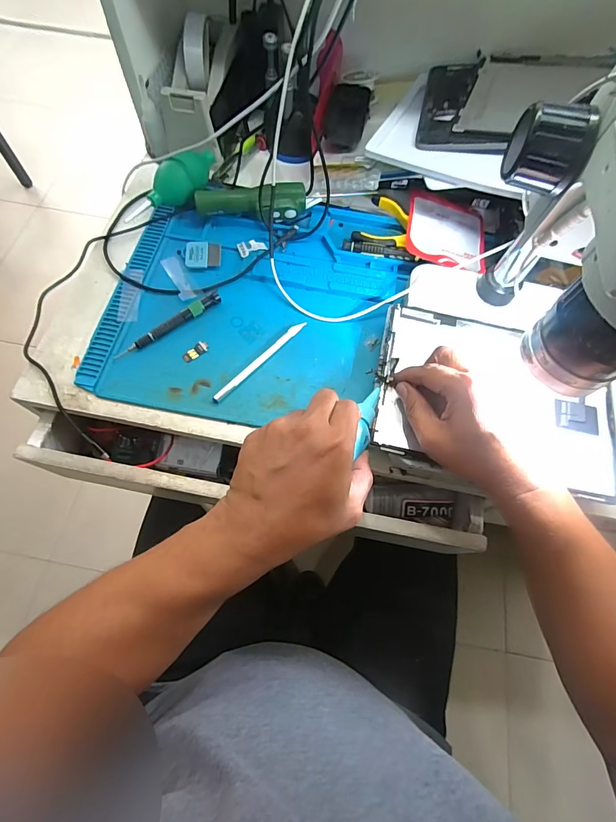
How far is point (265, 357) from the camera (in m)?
0.412
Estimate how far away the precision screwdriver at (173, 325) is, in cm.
42.1
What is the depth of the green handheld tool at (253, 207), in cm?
48.1
